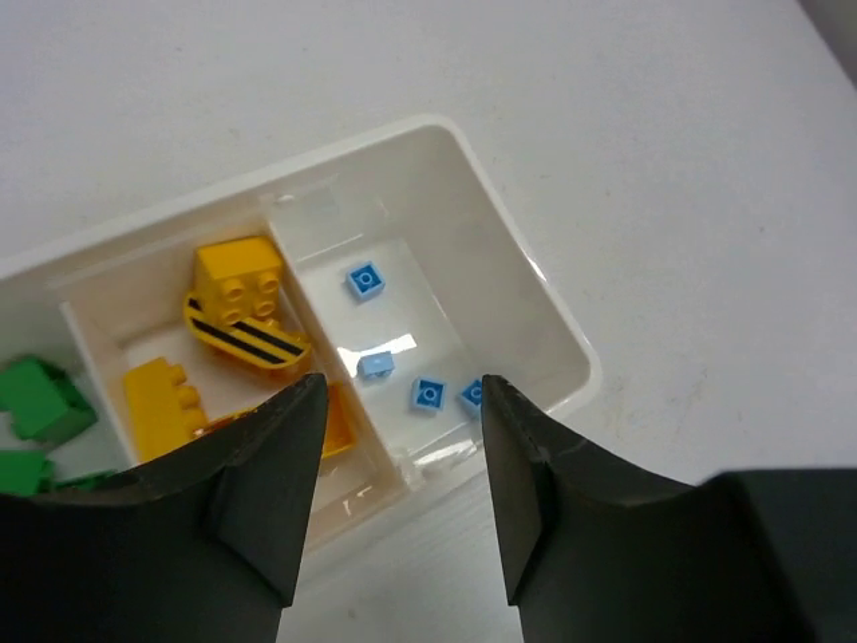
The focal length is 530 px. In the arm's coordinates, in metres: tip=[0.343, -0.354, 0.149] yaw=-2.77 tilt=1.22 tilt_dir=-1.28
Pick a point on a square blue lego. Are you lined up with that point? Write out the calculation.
Square blue lego: pixel (364, 280)
Where the gripper would land, going straight down: (380, 423)
Error right in the image: about -0.005 m
Error up in the image: about 0.087 m
Image right, in the arm's axes = (cos(yaw), sin(yaw)) = (cos(-2.77), sin(-2.77)) = (-0.932, -0.363)
Image up, in the arm's axes = (-sin(yaw), cos(yaw)) = (0.363, -0.932)
Move = error right * image right + error up * image up = -0.005 * (-0.932, -0.363) + 0.087 * (0.363, -0.932) = (0.036, -0.079) m
Target = tip + move = (0.343, -0.354) + (0.036, -0.079) = (0.379, -0.433) m
Length of the move = sqrt(0.036^2 + (-0.079)^2) = 0.087 m
Lined up (within 0.02 m)? 0.087 >= 0.02, so no
